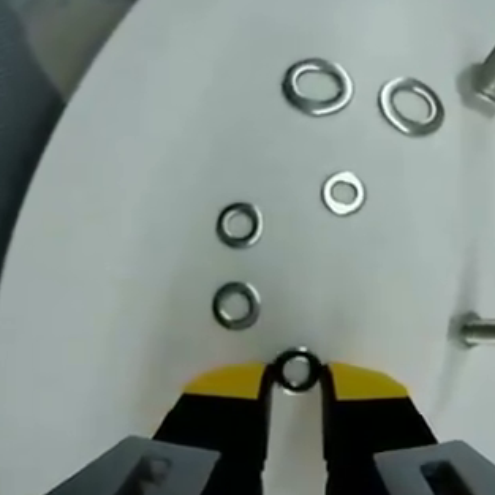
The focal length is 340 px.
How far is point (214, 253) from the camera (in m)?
0.135
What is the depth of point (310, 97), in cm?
15.7
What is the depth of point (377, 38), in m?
0.170
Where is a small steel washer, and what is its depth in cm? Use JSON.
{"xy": [233, 290], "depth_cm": 13.1}
